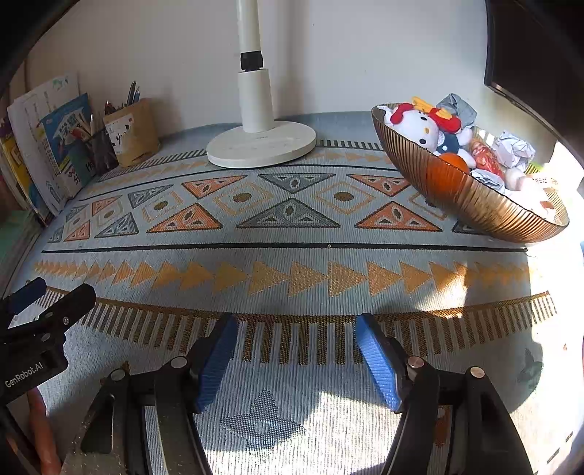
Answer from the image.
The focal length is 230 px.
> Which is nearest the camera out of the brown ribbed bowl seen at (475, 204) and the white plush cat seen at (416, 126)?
The brown ribbed bowl.
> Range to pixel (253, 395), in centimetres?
10.3cm.
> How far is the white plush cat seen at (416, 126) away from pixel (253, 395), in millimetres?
240mm.
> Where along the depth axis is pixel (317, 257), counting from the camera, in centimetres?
16.3cm.
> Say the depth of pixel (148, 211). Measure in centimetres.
21.6cm.
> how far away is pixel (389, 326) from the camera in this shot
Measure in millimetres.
125mm.
